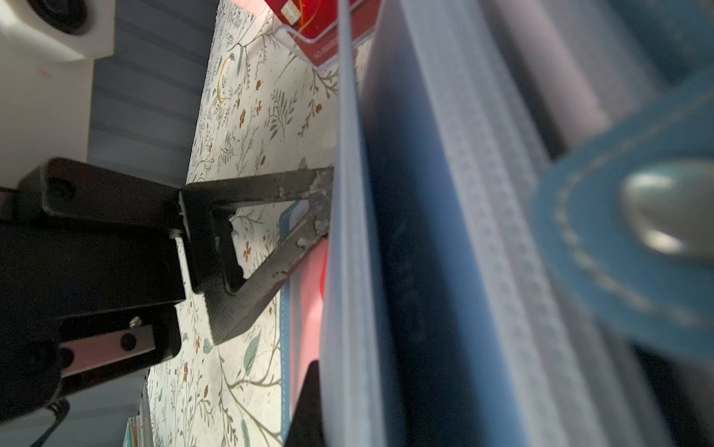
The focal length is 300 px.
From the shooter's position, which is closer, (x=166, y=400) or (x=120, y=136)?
(x=166, y=400)

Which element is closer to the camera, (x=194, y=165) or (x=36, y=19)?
(x=36, y=19)

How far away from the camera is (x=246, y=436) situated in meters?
0.17

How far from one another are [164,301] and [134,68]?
56.3cm

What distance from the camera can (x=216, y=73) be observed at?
1.391 feet

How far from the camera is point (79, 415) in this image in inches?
18.51

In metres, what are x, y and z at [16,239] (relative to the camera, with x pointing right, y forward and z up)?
(-0.097, 0.075, -0.004)

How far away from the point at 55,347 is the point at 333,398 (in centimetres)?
7.5

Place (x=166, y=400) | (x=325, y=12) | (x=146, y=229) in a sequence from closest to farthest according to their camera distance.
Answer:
(x=146, y=229) < (x=325, y=12) < (x=166, y=400)

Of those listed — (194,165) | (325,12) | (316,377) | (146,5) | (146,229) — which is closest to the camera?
(316,377)

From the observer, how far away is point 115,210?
0.322ft

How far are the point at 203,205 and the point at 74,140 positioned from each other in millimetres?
51

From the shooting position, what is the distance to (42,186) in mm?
80

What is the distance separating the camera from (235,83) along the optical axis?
32.2cm

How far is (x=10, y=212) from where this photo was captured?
3.18 inches

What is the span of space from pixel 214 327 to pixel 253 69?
23.8cm

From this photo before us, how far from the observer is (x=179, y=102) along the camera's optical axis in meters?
0.53

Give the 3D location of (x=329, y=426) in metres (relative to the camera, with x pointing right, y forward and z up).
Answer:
(-0.006, 0.063, -0.040)

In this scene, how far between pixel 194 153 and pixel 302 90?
0.38 meters

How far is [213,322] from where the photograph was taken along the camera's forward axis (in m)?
0.12

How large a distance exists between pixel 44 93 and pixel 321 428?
0.454ft

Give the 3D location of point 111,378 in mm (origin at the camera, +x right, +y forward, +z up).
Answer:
(-86, 98, -51)
